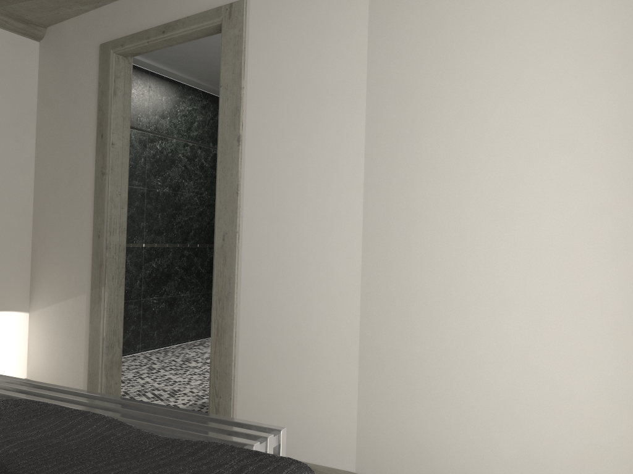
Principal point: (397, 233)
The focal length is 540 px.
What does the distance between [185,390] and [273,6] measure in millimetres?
2834

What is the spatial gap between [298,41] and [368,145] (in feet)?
2.39

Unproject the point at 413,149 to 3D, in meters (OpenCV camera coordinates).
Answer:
(0.08, -0.40, 2.58)

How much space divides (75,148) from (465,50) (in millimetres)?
3107

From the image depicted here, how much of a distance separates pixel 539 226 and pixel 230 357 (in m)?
1.85

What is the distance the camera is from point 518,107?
7.56 ft

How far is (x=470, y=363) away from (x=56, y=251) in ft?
11.2

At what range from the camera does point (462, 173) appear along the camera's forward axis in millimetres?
2436

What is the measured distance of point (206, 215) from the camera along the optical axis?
6126mm

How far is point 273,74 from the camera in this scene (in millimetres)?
2957

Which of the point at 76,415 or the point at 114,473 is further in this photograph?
the point at 76,415

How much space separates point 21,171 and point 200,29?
2.13m

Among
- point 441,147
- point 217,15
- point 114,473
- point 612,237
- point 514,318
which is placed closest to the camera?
point 114,473

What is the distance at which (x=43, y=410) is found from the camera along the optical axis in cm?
113

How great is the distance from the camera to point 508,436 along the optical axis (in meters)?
2.29

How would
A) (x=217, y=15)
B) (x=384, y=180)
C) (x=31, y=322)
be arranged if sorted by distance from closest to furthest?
(x=384, y=180)
(x=217, y=15)
(x=31, y=322)

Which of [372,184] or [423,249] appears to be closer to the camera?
[423,249]

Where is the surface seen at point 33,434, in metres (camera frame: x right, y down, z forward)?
(-0.69, 0.38, 1.03)

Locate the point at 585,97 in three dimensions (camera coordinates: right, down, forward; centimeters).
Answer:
(75, -54, 216)

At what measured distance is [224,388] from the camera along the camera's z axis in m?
3.03

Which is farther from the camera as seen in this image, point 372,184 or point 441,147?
point 372,184

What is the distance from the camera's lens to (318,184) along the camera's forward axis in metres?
2.83

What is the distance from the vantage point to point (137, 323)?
5275 millimetres
